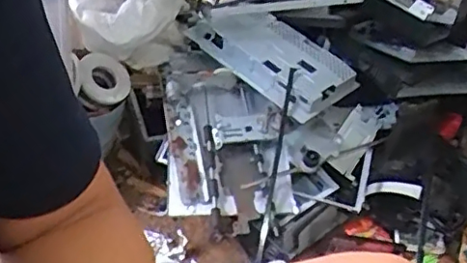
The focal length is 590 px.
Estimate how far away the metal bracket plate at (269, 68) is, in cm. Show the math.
Opposite edges: (205, 18), (326, 107)
Physical span ≈ 28.4 cm
Span in pixels = √((326 − 205)² + (107 − 18)²) = 150 px
Distance = focal length × physical span / span in pixels = 590 × 28.4 / 150 = 111.7 cm
